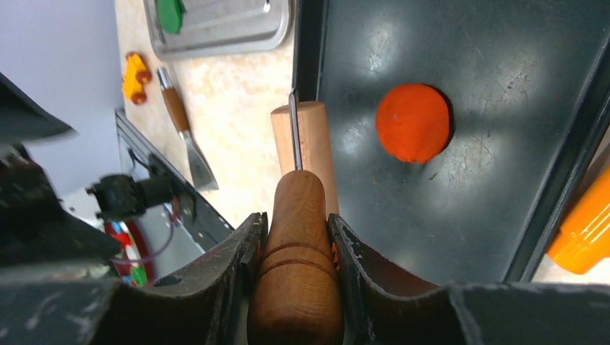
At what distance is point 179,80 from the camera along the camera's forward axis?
1.735ft

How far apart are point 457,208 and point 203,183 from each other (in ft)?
1.424

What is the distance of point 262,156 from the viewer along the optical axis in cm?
42.4

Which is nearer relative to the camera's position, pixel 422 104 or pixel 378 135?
pixel 422 104

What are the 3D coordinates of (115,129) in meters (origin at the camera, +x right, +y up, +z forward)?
(-0.505, 0.119, 0.820)

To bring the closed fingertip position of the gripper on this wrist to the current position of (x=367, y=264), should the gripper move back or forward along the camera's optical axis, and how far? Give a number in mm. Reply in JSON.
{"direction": "back", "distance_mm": 66}

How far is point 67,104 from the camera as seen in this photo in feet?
2.340

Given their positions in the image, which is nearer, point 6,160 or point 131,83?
point 6,160

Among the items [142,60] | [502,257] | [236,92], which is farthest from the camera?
[142,60]

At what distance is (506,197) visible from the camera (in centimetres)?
23.0

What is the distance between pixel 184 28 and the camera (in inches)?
18.79

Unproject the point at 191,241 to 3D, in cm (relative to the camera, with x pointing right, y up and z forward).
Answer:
(-24.4, -14.4, 66.5)

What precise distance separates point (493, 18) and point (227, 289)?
0.817 ft

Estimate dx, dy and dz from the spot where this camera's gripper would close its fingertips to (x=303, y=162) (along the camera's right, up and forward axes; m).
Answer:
(0.002, 0.029, 0.072)

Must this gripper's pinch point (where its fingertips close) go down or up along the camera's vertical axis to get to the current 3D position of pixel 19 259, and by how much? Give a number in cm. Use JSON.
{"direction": "down", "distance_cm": 2.9}

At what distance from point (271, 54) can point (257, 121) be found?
8.9cm

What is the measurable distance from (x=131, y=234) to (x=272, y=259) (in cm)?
97.2

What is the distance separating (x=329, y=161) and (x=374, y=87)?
94mm

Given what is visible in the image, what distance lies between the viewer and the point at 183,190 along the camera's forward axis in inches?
24.43

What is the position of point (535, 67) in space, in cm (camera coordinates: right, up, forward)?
(14.9, 6.9, 19.8)

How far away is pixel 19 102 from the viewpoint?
158mm

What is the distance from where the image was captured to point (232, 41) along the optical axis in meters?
0.405

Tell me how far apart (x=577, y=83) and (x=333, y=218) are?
0.579 feet

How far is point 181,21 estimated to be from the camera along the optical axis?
1.558 ft

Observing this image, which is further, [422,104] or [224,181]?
[224,181]

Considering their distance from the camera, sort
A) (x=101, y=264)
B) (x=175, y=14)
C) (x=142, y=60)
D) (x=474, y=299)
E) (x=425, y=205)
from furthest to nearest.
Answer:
(x=142, y=60) → (x=175, y=14) → (x=425, y=205) → (x=101, y=264) → (x=474, y=299)

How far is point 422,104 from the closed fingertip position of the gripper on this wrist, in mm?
156
